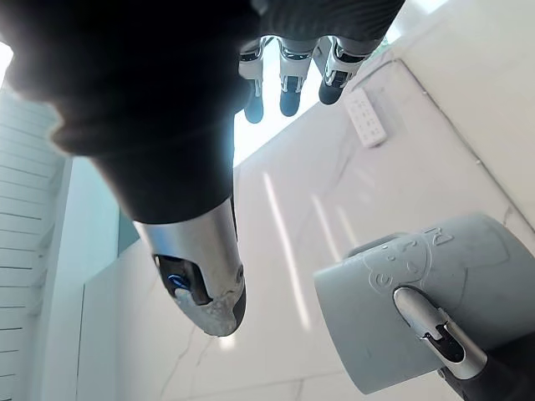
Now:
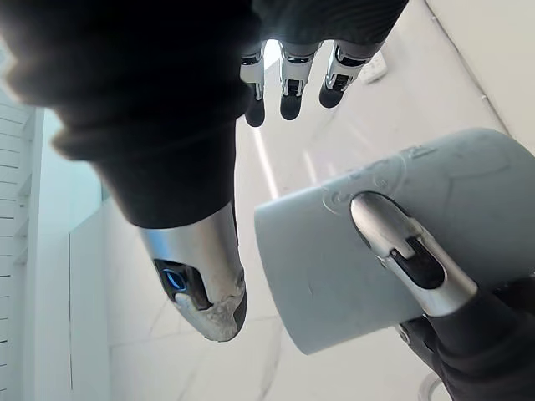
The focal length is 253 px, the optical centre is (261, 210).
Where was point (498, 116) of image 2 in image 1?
[496, 179]
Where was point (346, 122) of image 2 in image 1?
[353, 182]
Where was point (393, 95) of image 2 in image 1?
[394, 159]
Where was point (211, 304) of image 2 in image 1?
on the gripper
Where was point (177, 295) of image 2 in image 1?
on the gripper
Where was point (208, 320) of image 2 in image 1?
on the gripper
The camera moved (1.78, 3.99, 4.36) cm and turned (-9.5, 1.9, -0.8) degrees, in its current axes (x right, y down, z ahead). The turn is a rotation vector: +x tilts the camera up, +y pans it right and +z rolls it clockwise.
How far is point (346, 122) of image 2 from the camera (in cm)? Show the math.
In image 1: (353, 182)
Lens distortion: small
With the camera's turn undone = (353, 182) rotated by (9.5, -1.9, 0.8) degrees = (347, 140)
Parallax in y = 140 − 122 = 18 px
Pixels from centre = 140 − 210 = -70 px
Depth = (focal length × move down − pixels from centre × move ahead) ÷ parallax = (253 × 3.99 − (-70) × 4.36) ÷ 18 = (1009.47 − (-305.2)) ÷ 18 = 1314.67 ÷ 18 = 73.0 cm
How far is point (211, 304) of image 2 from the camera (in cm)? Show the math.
In image 1: it moves with the camera, so can't triangulate
Estimated depth ≈ 7.7 cm
